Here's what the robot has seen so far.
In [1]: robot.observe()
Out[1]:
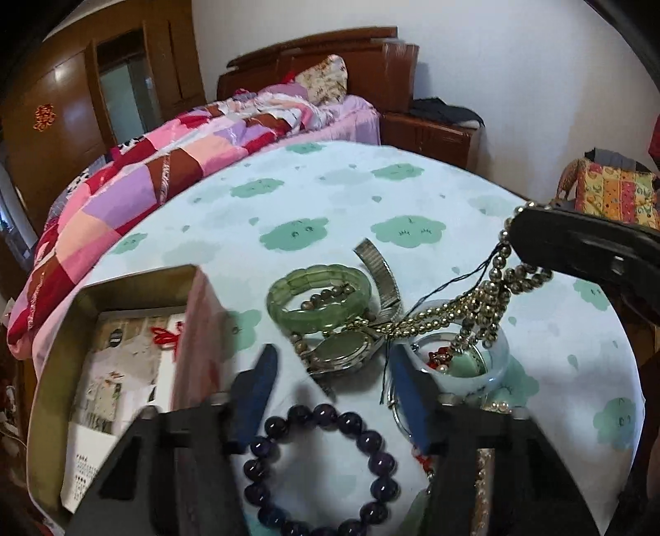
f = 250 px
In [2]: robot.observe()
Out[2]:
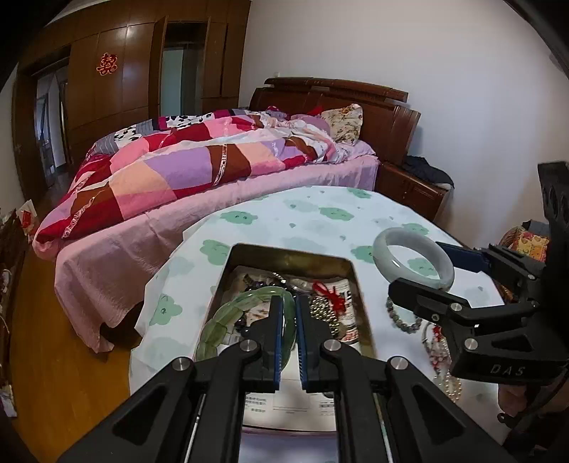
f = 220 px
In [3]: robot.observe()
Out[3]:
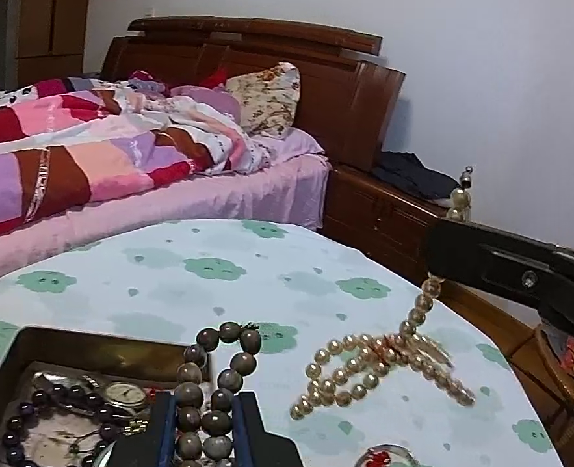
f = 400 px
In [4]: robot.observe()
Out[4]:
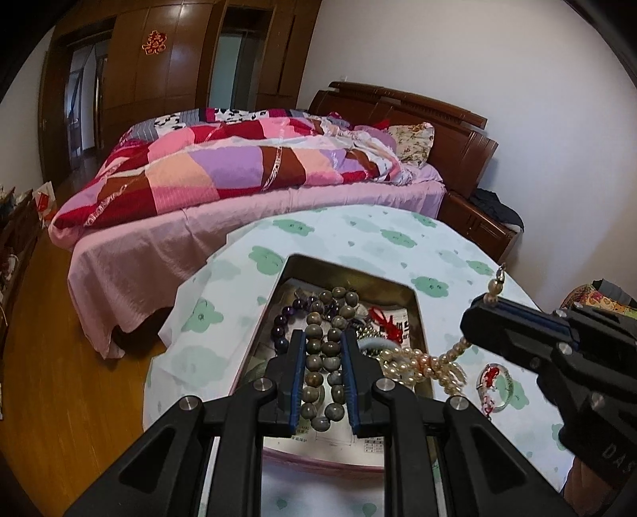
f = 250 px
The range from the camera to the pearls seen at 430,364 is 4.9 in.
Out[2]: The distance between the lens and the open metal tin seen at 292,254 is 10.3 in.
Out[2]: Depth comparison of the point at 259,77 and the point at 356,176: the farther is the point at 259,77.
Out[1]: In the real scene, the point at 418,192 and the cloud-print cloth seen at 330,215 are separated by 4.2 in, point to point.
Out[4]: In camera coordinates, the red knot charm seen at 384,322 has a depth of 10.3 in.
